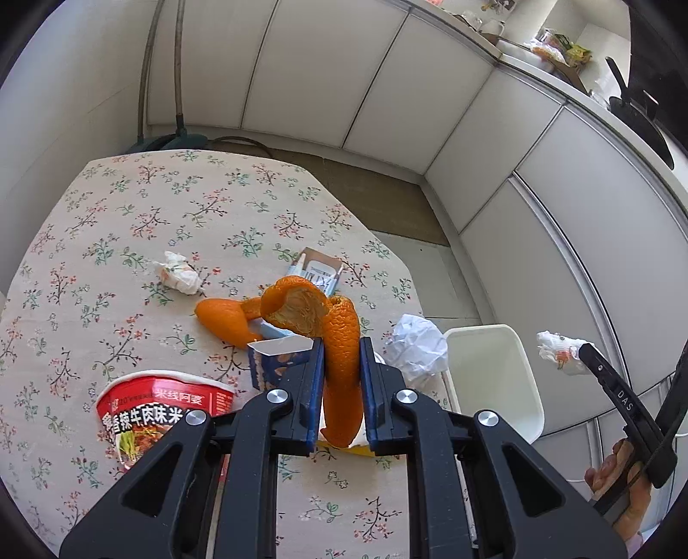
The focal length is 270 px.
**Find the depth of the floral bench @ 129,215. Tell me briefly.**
Close to 263 millimetres.

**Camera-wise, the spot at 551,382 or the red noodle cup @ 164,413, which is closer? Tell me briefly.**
The red noodle cup @ 164,413 is nearer.

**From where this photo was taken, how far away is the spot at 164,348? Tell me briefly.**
About 213 millimetres.

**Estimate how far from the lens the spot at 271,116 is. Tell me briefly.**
Estimated at 799 millimetres.

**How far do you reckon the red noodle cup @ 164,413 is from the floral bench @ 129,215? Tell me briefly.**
Roughly 270 millimetres.

